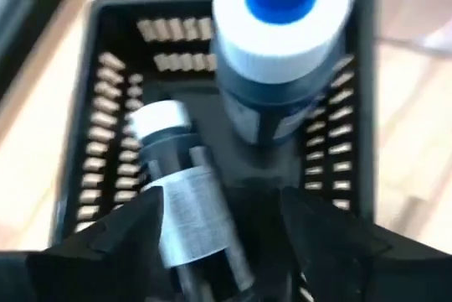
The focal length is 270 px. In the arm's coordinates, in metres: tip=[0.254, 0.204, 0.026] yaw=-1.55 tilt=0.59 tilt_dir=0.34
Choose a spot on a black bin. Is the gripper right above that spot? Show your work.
Black bin: pixel (110, 117)
Spot straight below the gripper: (232, 203)
Error right in the picture ≈ -0.055 m
Error up in the picture ≈ 0.040 m
Picture right, in the arm's axes = (cos(yaw), sin(yaw)) = (cos(-1.55), sin(-1.55)) = (0.021, -1.000)
Picture up, in the arm's axes = (-sin(yaw), cos(yaw)) = (1.000, 0.021)
Move = error right × picture right + error up × picture up = -0.055 × (0.021, -1.000) + 0.040 × (1.000, 0.021) = (0.039, 0.056) m
Goal = tip + move = (0.254, 0.204) + (0.039, 0.056) = (0.293, 0.260) m
Distance to move = √(0.039² + 0.056²) = 0.068 m
Lined up (within 0.02 m)? 0.068 ≥ 0.02, so no
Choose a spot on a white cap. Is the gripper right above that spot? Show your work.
White cap: pixel (159, 119)
Spot straight below the gripper: (232, 203)
Error right in the picture ≈ -0.028 m
Error up in the picture ≈ 0.036 m
Picture right, in the arm's axes = (cos(yaw), sin(yaw)) = (cos(-1.55), sin(-1.55)) = (0.021, -1.000)
Picture up, in the arm's axes = (-sin(yaw), cos(yaw)) = (1.000, 0.021)
Move = error right × picture right + error up × picture up = -0.028 × (0.021, -1.000) + 0.036 × (1.000, 0.021) = (0.035, 0.029) m
Goal = tip + move = (0.254, 0.204) + (0.035, 0.029) = (0.289, 0.233) m
Distance to move = √(0.035² + 0.029²) = 0.045 m
Lined up (within 0.02 m)? 0.045 ≥ 0.02, so no
